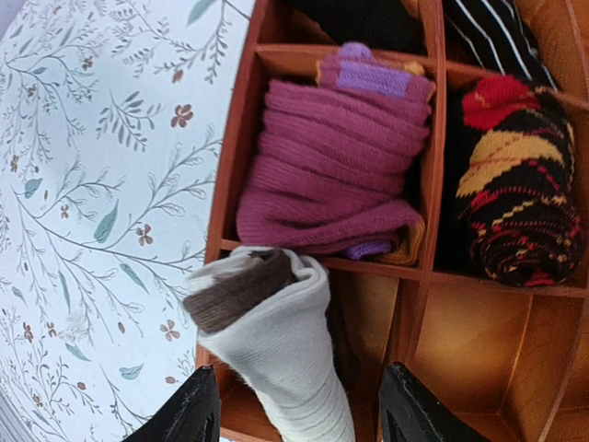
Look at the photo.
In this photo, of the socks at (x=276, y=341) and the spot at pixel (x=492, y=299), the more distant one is the spot at pixel (x=492, y=299).
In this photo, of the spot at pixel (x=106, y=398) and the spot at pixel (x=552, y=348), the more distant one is the spot at pixel (x=106, y=398).
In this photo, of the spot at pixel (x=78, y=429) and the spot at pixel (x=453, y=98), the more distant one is the spot at pixel (x=78, y=429).
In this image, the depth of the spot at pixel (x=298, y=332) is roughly 10.0 cm.
